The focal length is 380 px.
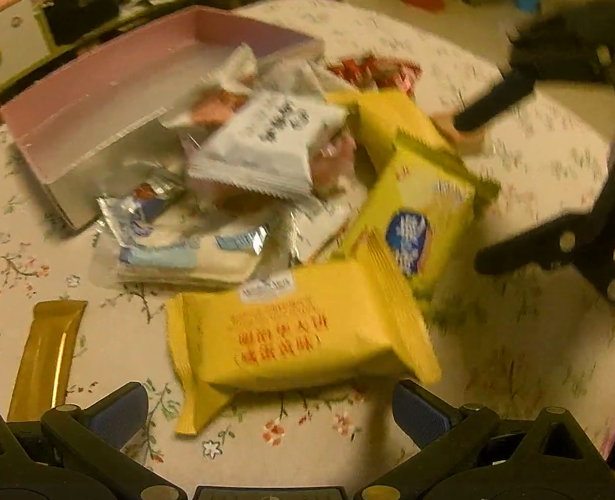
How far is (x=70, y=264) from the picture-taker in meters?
0.215

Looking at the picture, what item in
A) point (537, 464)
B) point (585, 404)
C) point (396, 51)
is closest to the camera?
point (537, 464)

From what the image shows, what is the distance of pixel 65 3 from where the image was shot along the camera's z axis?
2.248 feet

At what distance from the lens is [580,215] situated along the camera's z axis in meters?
0.111

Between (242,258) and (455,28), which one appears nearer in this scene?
(242,258)

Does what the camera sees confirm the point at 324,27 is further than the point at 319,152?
Yes

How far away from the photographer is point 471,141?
0.863 ft

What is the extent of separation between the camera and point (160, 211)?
9.28 inches

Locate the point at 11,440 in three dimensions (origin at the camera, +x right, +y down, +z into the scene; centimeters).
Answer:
(-6.6, 4.1, 5.7)

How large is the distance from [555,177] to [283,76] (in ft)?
0.775

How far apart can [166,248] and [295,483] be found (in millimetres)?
135

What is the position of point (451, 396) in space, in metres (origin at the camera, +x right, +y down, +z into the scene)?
(0.073, 0.070, 0.167)

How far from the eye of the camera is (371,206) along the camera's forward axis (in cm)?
19.5

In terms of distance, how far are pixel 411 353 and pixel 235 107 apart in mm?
161

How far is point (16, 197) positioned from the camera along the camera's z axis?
0.257 metres

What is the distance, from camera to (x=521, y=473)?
55mm

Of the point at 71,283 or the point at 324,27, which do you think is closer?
the point at 71,283

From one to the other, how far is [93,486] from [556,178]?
352 mm

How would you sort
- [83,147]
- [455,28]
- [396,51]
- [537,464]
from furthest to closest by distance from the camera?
[455,28], [396,51], [83,147], [537,464]

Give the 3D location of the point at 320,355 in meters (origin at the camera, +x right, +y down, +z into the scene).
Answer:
(0.005, 0.040, 0.140)

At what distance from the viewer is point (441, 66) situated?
0.375m

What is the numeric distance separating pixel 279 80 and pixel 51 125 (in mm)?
248

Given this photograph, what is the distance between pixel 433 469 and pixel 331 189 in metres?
0.192
